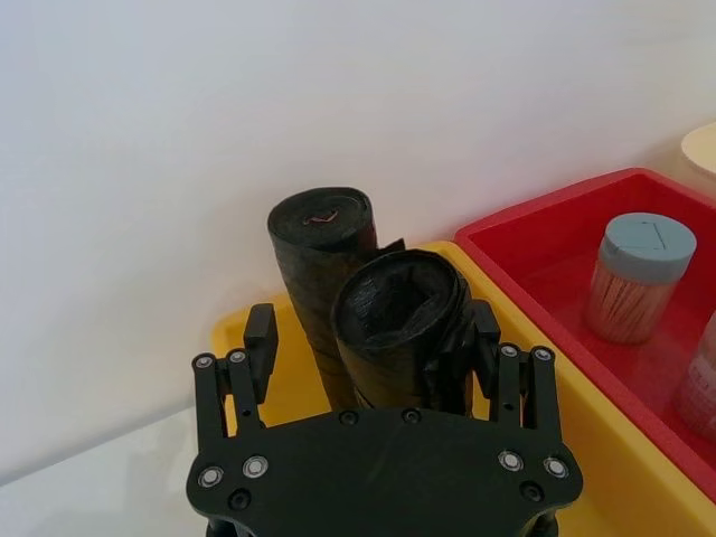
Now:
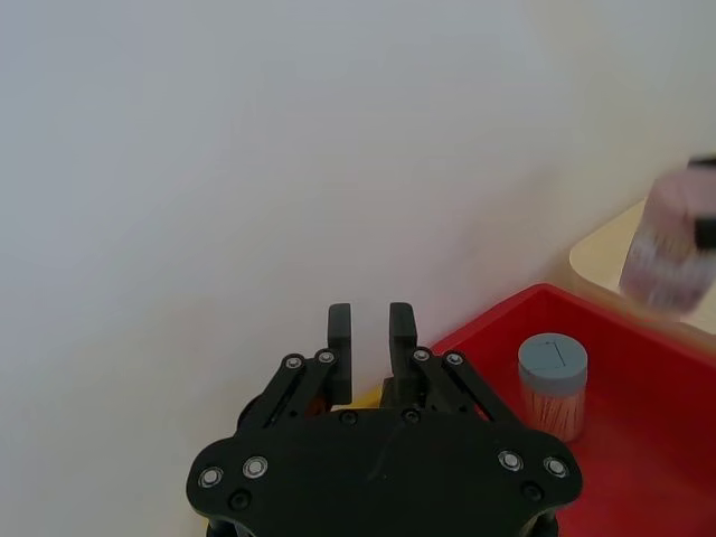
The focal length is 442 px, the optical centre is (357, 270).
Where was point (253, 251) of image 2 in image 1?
[317, 23]
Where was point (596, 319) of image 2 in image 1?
[705, 212]
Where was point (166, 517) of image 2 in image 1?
[177, 331]
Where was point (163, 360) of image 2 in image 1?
[191, 143]
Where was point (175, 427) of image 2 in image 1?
[196, 231]
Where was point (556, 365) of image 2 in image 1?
[653, 246]
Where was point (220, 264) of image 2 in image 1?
[275, 30]
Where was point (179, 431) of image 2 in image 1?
[201, 236]
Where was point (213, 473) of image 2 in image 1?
on the gripper
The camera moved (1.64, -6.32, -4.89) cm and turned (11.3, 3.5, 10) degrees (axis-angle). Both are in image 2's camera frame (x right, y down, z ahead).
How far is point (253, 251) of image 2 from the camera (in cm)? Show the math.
Match in image 1: (317, 23)
Lens distortion: small
Without the rotation = (317, 23) rotated by (-11.3, -3.5, -10) degrees = (262, 137)
Parallax in y = 137 - 251 = -114 px
Pixels from centre = 137 - 270 = -133 px
Depth = (focal length × move down - pixels from centre × move ahead) / parallax = (442 × (-6.32) - (-133) × (-4.89)) / (-114) = (-2793.44 - 650.37) / (-114) = -3443.81 / (-114) = 30.2 cm
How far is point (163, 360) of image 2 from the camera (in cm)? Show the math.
Match in image 1: (191, 143)
Lens distortion: small
Without the rotation = (191, 143) rotated by (-11.3, -3.5, -10) degrees = (153, 263)
Parallax in y = 263 - 360 = -97 px
Pixels from centre = 263 - 270 = -7 px
Depth = (focal length × move down - pixels from centre × move ahead) / parallax = (442 × (-6.32) - (-7) × (-4.89)) / (-97) = (-2793.44 - 34.23) / (-97) = -2827.67 / (-97) = 29.2 cm
